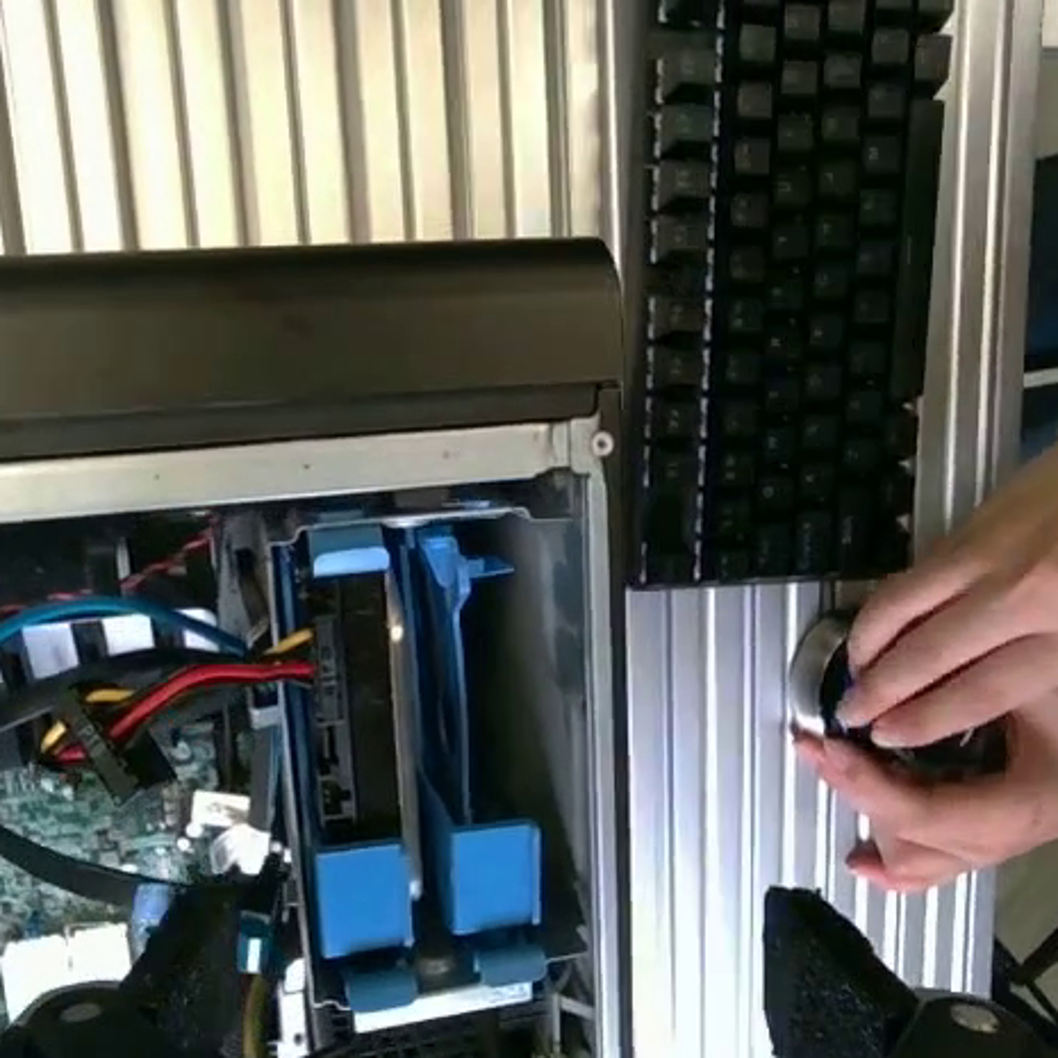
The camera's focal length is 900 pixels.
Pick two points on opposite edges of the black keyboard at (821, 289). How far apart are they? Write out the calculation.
Actual size ≈ 11.7 cm
Opposite edges: (639, 283), (928, 293)
Size in the image = √((928 - 639)² + (293 - 283)²) = 289 px
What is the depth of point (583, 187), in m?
0.351
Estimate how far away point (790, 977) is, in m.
0.111
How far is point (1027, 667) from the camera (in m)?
0.322
